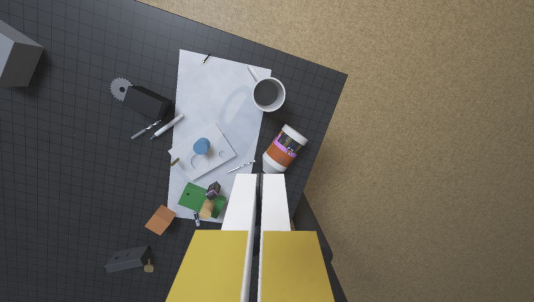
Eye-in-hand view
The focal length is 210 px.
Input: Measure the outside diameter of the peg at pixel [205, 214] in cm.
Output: 2.8 centimetres
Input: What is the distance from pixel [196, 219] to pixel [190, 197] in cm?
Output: 8.3 centimetres
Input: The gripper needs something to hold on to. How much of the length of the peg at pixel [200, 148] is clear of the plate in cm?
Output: 3.6 centimetres
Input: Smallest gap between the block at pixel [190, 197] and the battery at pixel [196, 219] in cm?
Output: 1.6 centimetres
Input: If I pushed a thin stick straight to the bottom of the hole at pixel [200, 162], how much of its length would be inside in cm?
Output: 0.5 centimetres
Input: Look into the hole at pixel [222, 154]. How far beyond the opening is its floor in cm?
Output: 0.5 centimetres
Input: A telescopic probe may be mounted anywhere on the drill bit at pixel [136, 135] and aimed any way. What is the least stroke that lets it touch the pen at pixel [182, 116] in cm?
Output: 1.3 centimetres
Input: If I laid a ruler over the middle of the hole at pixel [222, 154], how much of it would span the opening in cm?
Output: 1.9 centimetres
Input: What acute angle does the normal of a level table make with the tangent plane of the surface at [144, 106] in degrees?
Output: 90°
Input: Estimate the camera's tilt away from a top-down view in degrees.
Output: 18°
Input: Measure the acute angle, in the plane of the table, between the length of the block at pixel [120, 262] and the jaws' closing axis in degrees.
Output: 11°
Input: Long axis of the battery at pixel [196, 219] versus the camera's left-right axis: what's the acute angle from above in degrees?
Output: 84°
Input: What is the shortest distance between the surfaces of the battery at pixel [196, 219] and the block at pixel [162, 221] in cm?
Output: 4.9 centimetres
